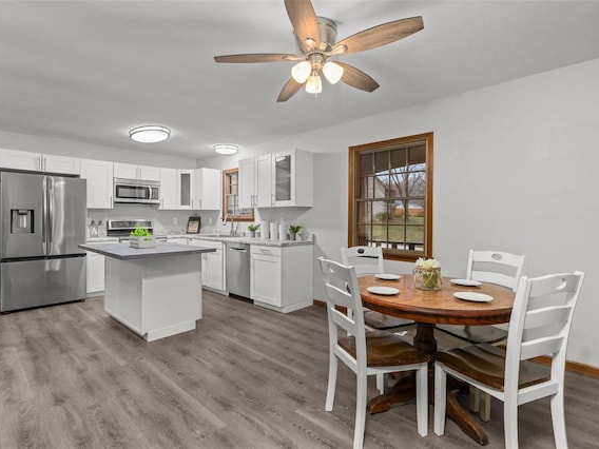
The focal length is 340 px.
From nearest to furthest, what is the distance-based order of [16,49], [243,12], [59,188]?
[243,12] < [16,49] < [59,188]

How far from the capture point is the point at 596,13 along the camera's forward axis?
6.83 feet

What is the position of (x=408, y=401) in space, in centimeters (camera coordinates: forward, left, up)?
(217, -70, -114)

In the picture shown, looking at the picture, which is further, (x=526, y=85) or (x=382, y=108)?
(x=382, y=108)

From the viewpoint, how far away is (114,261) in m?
3.84

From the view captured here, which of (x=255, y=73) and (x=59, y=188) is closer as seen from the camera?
(x=255, y=73)

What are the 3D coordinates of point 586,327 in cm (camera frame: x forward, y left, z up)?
(275, -233, -83)

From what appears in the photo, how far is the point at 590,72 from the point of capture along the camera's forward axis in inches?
106

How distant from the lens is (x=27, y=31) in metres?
2.25

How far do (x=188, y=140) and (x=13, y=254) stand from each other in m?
2.76

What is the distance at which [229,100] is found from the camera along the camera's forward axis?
11.8ft

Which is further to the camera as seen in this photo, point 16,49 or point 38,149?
point 38,149

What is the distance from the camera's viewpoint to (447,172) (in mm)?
3507

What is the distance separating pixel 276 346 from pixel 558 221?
106 inches

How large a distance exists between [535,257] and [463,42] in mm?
1910

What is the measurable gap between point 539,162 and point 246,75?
105 inches

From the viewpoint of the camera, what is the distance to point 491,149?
3202 millimetres

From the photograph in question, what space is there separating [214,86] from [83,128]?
2.56m

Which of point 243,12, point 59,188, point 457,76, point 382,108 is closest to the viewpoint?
point 243,12

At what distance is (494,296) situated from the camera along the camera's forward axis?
6.49ft

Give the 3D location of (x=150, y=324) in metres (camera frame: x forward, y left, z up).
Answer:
(3.29, 1.46, -0.98)

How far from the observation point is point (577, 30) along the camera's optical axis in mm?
2267

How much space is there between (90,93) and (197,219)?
3710 mm
